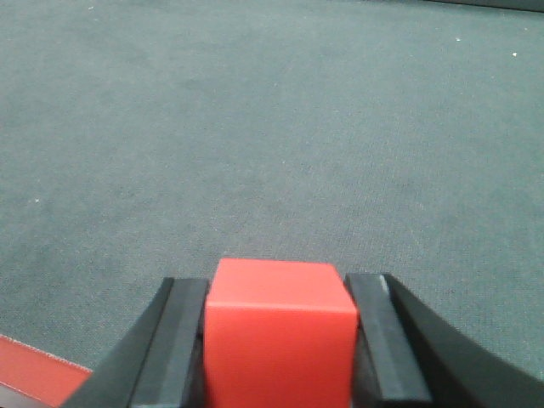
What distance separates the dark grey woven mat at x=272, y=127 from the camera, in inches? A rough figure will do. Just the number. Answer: 22
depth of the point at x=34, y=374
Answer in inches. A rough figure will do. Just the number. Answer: 13
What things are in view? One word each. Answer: Block, gripper, fabric
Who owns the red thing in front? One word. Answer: Unknown
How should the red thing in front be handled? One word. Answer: Gently
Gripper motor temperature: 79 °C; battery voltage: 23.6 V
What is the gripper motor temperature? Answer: The gripper motor temperature is 79 °C.
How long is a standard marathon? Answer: About 42.2 kilometres
